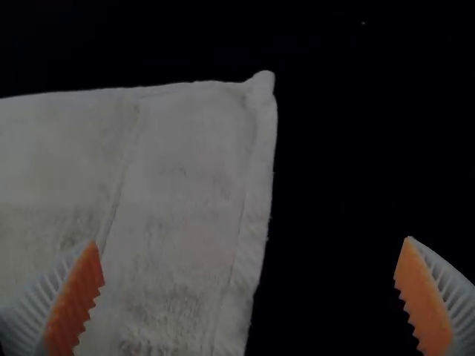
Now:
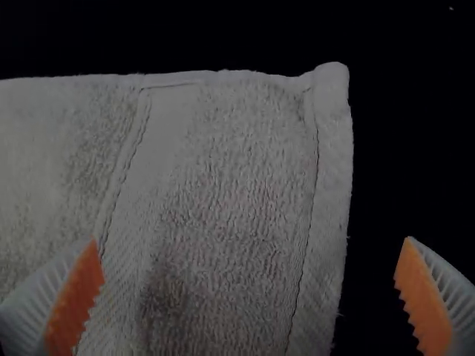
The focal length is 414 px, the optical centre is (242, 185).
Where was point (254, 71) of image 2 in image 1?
[216, 81]
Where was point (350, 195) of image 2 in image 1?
[275, 152]
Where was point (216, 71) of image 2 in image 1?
[191, 82]
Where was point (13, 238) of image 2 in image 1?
[52, 201]
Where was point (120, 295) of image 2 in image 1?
[130, 226]
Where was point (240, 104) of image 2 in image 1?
[206, 103]
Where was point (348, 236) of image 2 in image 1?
[275, 178]
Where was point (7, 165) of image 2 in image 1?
[44, 153]
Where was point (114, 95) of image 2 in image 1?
[121, 102]
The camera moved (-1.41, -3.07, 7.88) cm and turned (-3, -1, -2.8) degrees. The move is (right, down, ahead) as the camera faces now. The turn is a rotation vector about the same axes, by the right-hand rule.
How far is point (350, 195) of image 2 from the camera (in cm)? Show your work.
In image 1: (275, 152)
Lens distortion: small
Without the rotation = (275, 152) rotated by (3, 1, 2.8) degrees = (285, 132)
Parallax in x = 285 - 350 = -65 px
Pixels from centre = 285 - 242 = 43 px
Depth = (focal length * move right - pixels from centre * move ahead) / parallax = (414 * (-1.41) - 43 * 7.88) / (-65) = (-583.74 - 338.84) / (-65) = -922.58 / (-65) = 14.2 cm
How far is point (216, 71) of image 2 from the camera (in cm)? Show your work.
In image 1: (191, 82)
Lens distortion: too large to triangulate
Estimated depth: about 16.8 cm
